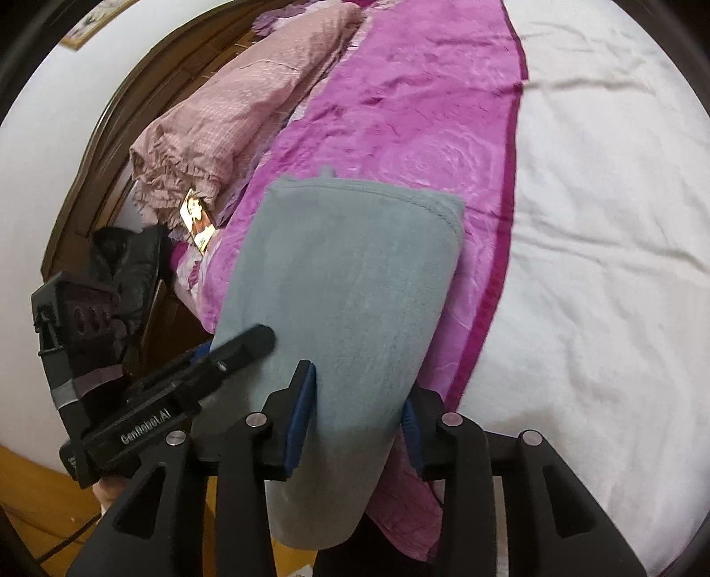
Query: Is pixel (411,187) located more distant from the camera compared to pixel (386,451)?
A. No B. Yes
Result: B.
Query: Is pixel (551,158) located more distant from the camera compared to pixel (173,362)?
A. Yes B. No
Result: B.
Query: How far does pixel (357,199) lie from the point of view of this shot?
A. 33 millimetres B. 131 millimetres C. 66 millimetres D. 17 millimetres
Result: B.
Query: Give me the range from the camera to pixel (399,254).
A. 112 millimetres B. 66 millimetres
Result: A.
